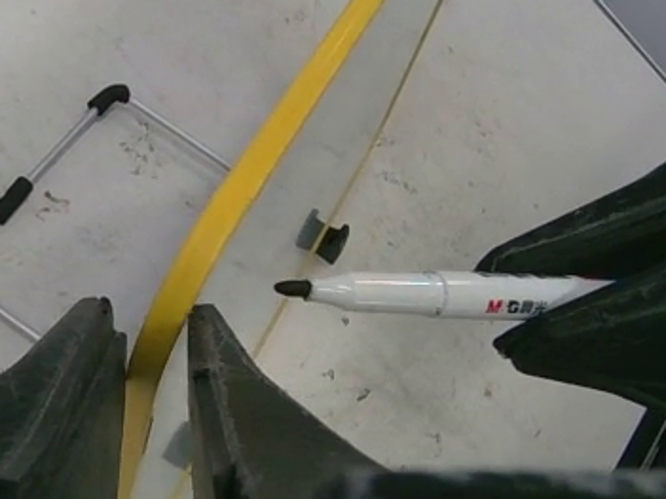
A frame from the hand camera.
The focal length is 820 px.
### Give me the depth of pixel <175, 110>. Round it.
~19in

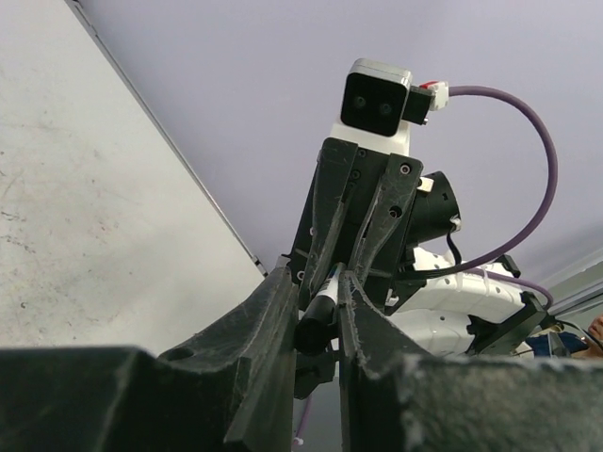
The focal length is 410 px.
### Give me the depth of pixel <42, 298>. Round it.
~16in

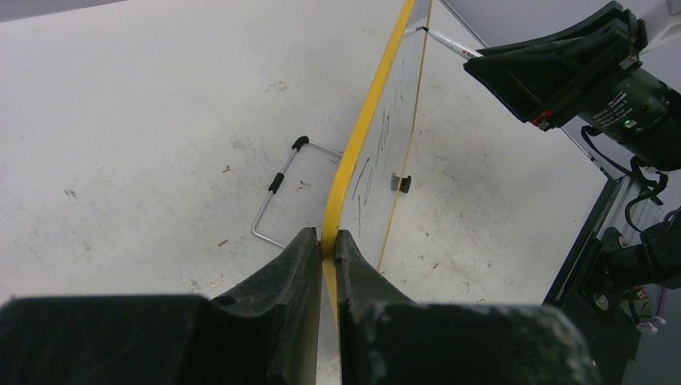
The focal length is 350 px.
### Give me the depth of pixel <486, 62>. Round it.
~13in

